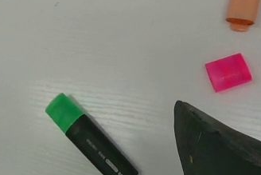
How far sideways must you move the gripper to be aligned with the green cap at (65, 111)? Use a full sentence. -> The lateral move that lines the hand up with the green cap at (65, 111) is 20 mm to the left.
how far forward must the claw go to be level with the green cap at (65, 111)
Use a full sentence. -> Only counting the approach direction, the green cap at (65, 111) is forward of the fingertip plane by 80 mm.
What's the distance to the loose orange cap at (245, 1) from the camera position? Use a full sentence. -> The loose orange cap at (245, 1) sits 259 mm from the camera.
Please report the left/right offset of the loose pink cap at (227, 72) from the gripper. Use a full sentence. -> The horizontal offset in the image from the tool tip to the loose pink cap at (227, 72) is 116 mm to the right.
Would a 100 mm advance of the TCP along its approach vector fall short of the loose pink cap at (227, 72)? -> no
